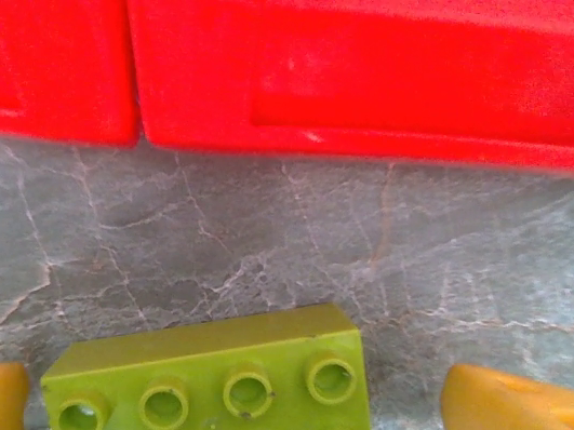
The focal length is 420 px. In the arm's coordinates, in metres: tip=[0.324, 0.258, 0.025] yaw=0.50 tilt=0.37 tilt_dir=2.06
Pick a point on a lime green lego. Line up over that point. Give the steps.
Lime green lego: at (251, 402)
Where the gripper would land: (237, 384)
Offset right in the image ≈ 0.002 m
Offset up in the image ≈ 0.000 m
Image right, in the arm's axes = (cos(yaw), sin(yaw)) = (cos(0.50), sin(0.50)) = (0.878, 0.479)
Image up, in the arm's axes = (-sin(yaw), cos(yaw)) = (-0.479, 0.878)
Move = offset right × image right + offset up × image up = 0.002 × (0.878, 0.479) + 0.000 × (-0.479, 0.878) = (0.002, 0.001) m
New position = tip + move = (0.324, 0.258) + (0.002, 0.001) = (0.326, 0.259) m
Distance to move = √(0.002² + 0.001²) = 0.002 m
Lined up to begin with (within 0.02 m)? 0.002 < 0.02, so yes
